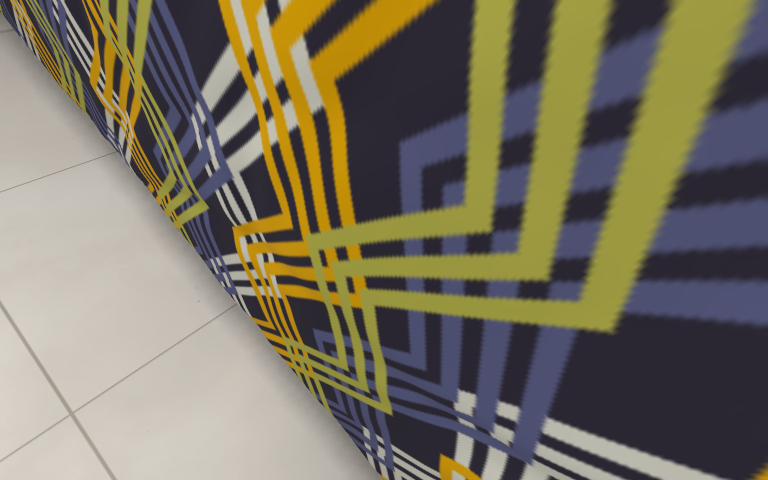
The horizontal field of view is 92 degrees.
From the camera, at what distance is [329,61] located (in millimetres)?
187

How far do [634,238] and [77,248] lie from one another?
0.778 metres

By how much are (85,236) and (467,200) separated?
0.723m

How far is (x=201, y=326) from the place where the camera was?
621mm

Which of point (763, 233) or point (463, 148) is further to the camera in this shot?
point (463, 148)

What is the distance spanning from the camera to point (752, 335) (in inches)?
4.53

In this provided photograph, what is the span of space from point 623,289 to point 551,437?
11.9 centimetres

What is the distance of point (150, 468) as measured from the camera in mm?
512

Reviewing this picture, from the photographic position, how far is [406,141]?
17.8 cm

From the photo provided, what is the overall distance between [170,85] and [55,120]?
59.9 cm

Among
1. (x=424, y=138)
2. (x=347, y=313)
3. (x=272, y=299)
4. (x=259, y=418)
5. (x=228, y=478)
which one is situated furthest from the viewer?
(x=259, y=418)

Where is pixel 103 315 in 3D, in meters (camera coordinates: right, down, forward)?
(-0.440, 0.118, 0.588)

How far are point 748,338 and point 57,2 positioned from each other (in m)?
0.687

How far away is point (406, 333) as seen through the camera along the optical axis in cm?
26.9

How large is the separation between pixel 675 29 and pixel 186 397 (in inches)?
26.24

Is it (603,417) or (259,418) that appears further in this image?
(259,418)

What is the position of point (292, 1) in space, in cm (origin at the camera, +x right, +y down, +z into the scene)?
(-4.4, -11.4, 17.9)

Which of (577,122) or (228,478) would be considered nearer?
(577,122)

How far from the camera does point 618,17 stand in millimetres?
98

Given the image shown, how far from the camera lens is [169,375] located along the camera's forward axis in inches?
22.56

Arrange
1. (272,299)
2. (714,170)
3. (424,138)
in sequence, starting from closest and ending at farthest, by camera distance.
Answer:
(714,170) < (424,138) < (272,299)

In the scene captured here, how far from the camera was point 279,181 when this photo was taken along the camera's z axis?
0.952ft

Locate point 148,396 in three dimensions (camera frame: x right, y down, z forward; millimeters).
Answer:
(-347, 231, 552)
